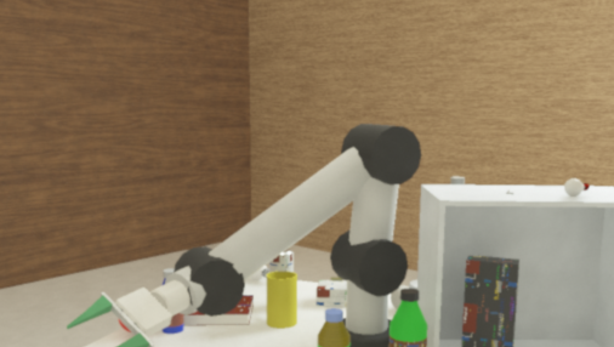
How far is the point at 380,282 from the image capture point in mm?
1134

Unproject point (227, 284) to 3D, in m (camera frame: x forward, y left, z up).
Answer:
(1.144, 0.146, -0.204)

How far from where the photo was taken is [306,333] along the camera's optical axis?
1264 millimetres

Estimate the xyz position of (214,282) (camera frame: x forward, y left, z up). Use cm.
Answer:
(113.3, 16.9, -19.8)

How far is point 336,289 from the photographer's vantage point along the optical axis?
4.659 feet

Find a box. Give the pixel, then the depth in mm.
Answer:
[330, 294], 1423 mm

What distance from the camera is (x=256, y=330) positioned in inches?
50.38

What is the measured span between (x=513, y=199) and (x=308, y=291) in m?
0.690

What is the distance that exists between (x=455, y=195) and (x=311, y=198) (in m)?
0.264

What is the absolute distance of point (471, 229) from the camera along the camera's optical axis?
1172 mm

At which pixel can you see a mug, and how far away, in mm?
(282, 299), 1282 mm

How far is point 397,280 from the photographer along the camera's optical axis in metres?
1.149

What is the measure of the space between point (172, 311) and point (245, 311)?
26.6 cm

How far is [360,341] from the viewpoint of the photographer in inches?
44.66

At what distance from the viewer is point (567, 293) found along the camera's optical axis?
118.3cm
